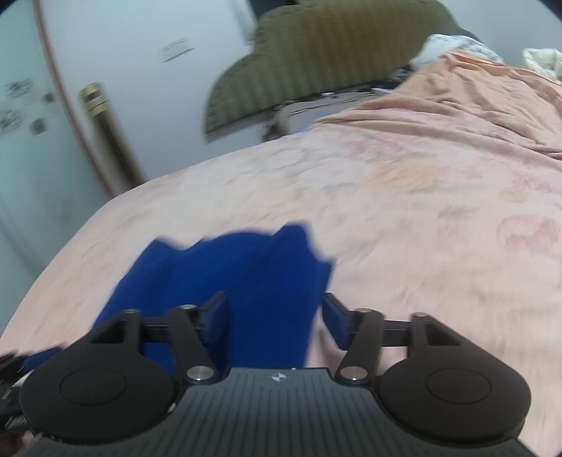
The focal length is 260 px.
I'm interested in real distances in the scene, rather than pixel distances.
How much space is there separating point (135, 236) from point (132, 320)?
422 millimetres

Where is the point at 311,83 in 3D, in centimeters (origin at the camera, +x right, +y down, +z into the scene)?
(17.4, -81.9, 123.6)

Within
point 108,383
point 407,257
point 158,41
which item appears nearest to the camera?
point 108,383

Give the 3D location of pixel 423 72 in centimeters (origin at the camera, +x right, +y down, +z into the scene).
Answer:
(39.5, -44.3, 52.8)

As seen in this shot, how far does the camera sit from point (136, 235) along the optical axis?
44.1 centimetres

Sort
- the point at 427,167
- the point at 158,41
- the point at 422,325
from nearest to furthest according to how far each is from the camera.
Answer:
the point at 422,325
the point at 427,167
the point at 158,41

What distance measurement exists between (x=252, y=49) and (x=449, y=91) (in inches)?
43.01

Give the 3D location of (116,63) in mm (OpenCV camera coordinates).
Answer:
(-921, -981, 1031)

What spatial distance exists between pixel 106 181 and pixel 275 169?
4.794 ft

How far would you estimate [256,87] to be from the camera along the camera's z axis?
1.218 meters

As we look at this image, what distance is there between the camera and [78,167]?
1.164 metres

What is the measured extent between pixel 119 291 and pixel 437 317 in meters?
0.285

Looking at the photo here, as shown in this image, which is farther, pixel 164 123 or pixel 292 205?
pixel 164 123

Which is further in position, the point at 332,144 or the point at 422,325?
the point at 332,144

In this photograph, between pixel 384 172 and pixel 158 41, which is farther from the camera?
pixel 158 41

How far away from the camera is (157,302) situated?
20.0cm

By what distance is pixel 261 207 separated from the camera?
0.367 m

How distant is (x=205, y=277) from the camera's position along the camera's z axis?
0.228 metres

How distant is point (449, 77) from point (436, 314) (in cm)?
61.2

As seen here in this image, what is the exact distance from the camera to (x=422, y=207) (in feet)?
0.826

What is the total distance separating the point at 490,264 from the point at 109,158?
57.40 inches

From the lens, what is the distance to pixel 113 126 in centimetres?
103.3

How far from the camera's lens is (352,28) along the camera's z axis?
105.7cm
